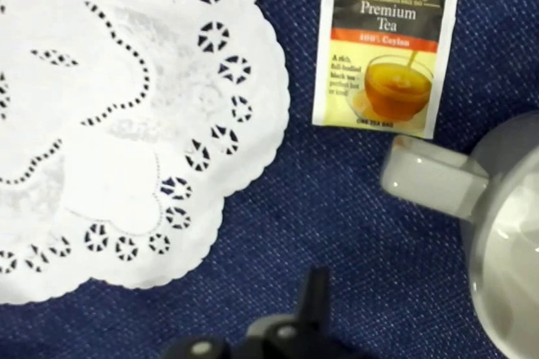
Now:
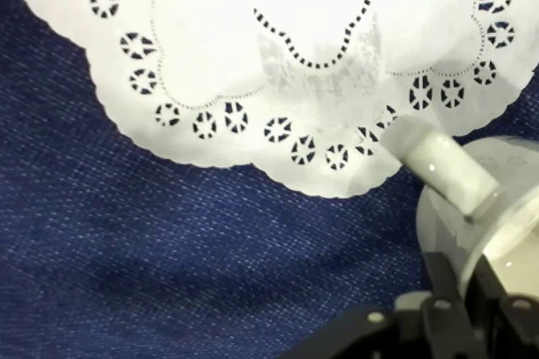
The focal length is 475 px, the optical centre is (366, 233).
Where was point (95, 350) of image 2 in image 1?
out of view
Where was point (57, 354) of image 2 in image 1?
out of view
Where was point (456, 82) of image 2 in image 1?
[131, 241]
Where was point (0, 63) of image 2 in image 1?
out of view
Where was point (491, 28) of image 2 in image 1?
[170, 209]
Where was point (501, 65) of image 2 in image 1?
[175, 243]
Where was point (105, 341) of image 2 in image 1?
out of view
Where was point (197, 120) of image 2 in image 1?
out of view
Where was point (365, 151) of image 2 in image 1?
[34, 266]
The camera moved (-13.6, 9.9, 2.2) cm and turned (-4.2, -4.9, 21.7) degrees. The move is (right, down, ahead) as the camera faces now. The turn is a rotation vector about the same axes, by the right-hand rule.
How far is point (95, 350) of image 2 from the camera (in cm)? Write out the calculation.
Same point in image 1: out of view, so can't triangulate
Depth ≈ 27.8 cm
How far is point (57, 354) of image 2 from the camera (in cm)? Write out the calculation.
Same point in image 1: out of view, so can't triangulate
Depth ≈ 27.7 cm
